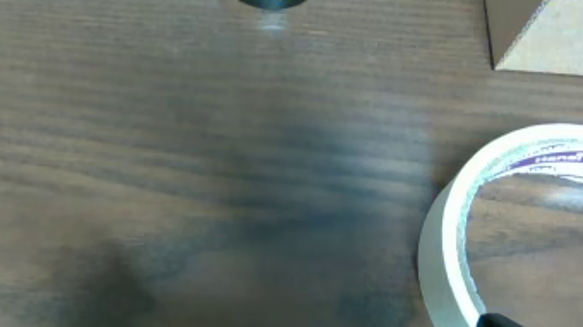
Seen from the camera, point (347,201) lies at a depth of 8.0 inches.
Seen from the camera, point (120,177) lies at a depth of 7.8 inches.
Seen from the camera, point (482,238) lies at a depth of 7.9 inches.
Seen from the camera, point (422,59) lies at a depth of 9.1 inches.
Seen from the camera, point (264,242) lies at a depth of 7.6 inches.
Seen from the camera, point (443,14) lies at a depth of 9.5 inches.
